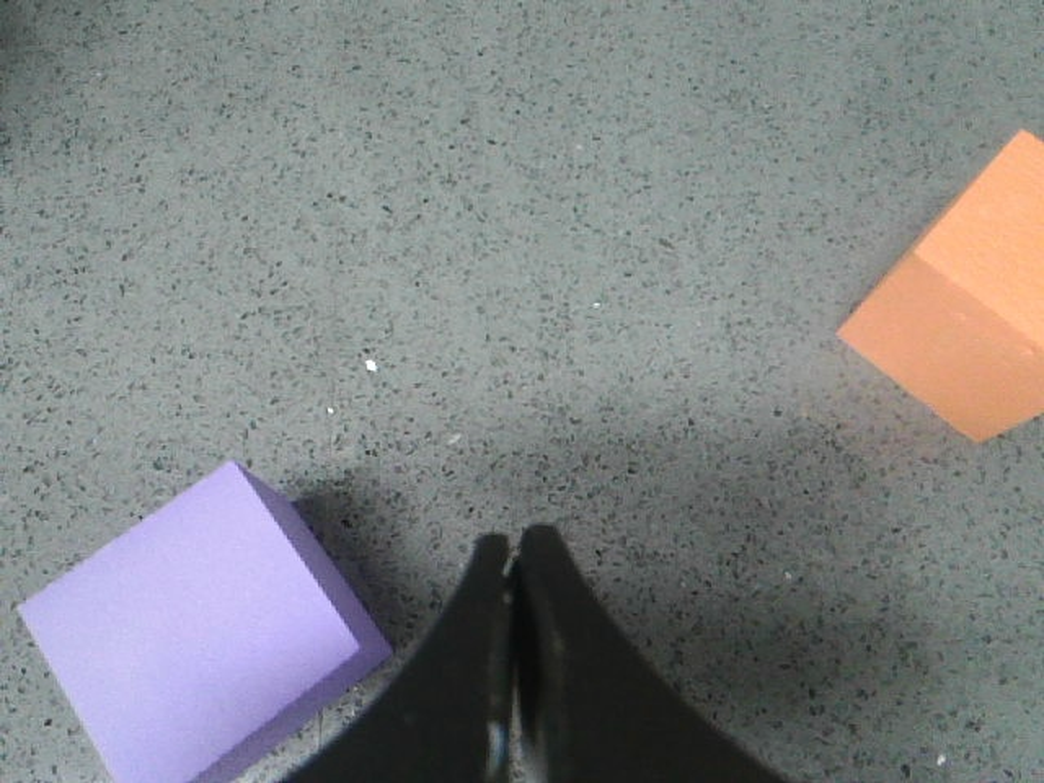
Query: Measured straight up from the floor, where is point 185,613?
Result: Its height is 2.4 in.
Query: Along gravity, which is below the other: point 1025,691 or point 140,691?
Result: Point 1025,691 is lower.
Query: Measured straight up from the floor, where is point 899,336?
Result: It's 0.9 in up.
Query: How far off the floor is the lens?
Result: The camera is at 10.5 in.
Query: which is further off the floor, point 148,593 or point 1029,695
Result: Point 148,593 is higher.
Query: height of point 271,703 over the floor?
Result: Its height is 2.3 in.
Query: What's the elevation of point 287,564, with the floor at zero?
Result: Its height is 2.4 in.
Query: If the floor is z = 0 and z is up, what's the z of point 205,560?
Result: It's 2.4 in up.
